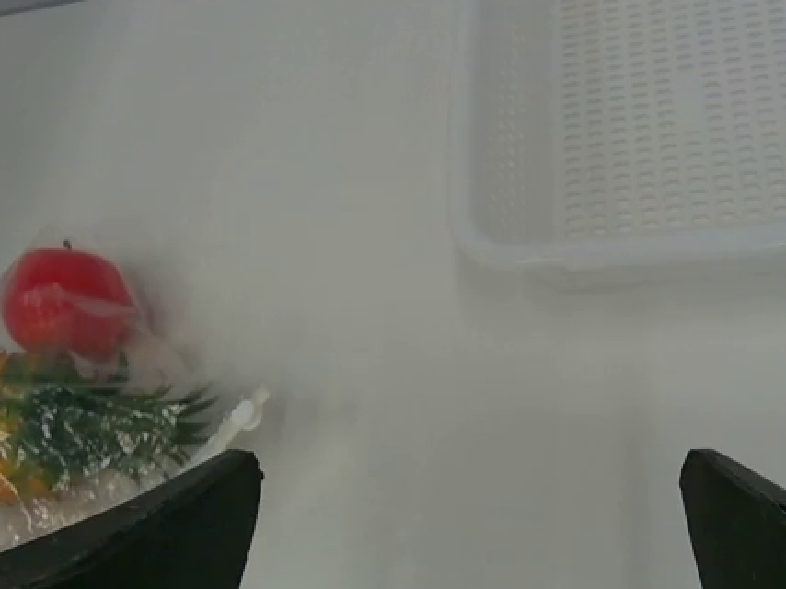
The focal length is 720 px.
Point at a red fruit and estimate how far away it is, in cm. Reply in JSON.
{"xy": [67, 299], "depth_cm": 47.6}
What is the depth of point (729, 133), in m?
0.466
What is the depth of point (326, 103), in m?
0.573
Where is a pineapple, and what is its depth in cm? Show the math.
Position in the image: (0, 427)
Edges: (51, 494), (59, 356)
Apparent size = √((59 − 51)² + (494 − 356)²) = 138 px
Physical size ≈ 8.6 cm
Depth = focal length × physical size / apparent size = 720 × 8.6 / 138 = 44.9 cm
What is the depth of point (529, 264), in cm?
35.4
